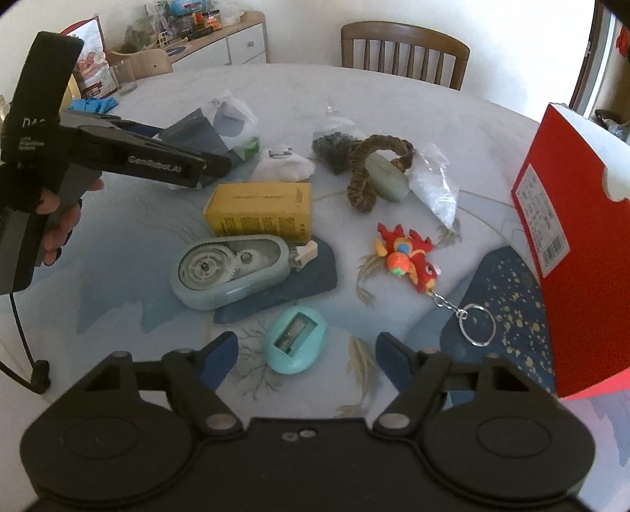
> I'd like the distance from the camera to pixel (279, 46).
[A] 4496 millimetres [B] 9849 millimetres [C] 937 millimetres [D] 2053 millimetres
[C] 937 millimetres
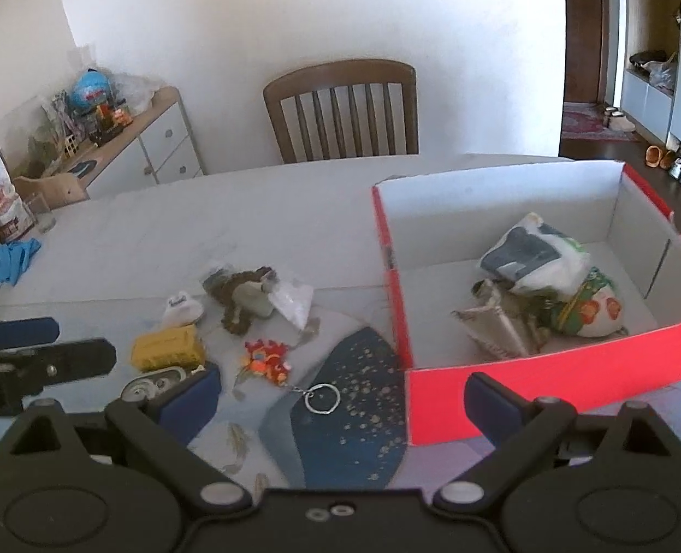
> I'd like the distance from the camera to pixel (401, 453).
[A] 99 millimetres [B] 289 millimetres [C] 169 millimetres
[B] 289 millimetres
